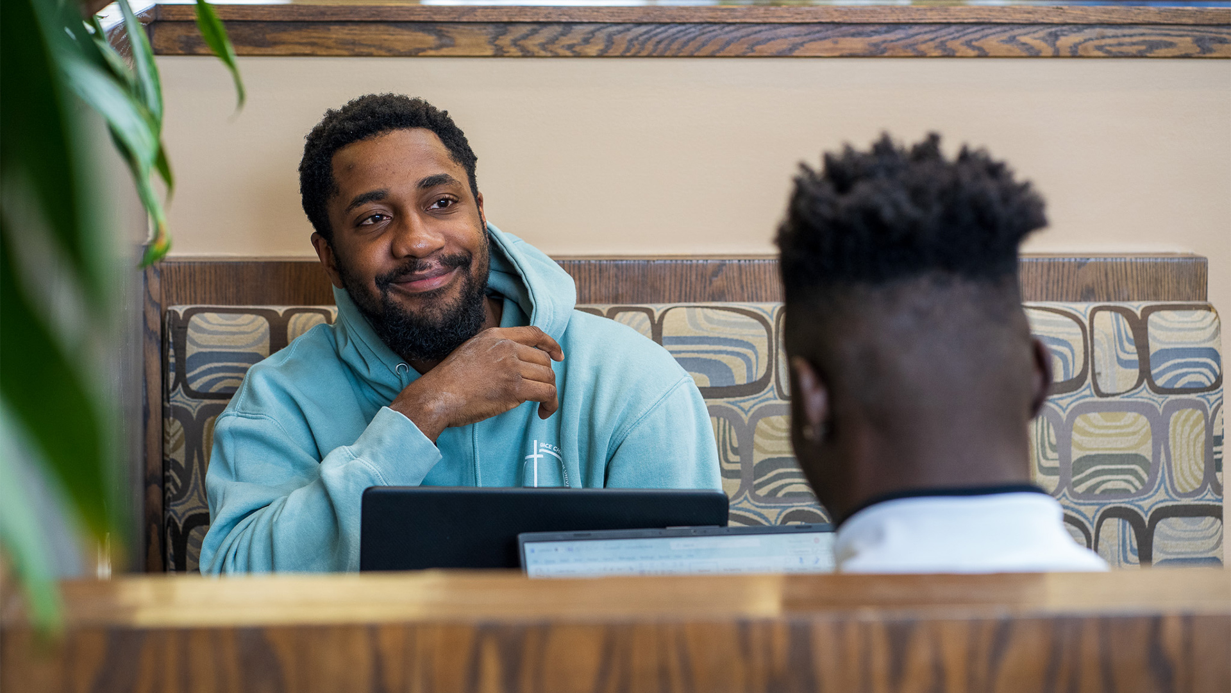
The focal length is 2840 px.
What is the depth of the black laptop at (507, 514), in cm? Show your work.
Endpoints: (361, 525), (727, 525)
Real size ≈ 27.3 cm
Apparent size = 727 − 361 = 366 px
Depth = focal length × real size ÷ apparent size = 2840 × 27.3 ÷ 366 = 211.8 cm
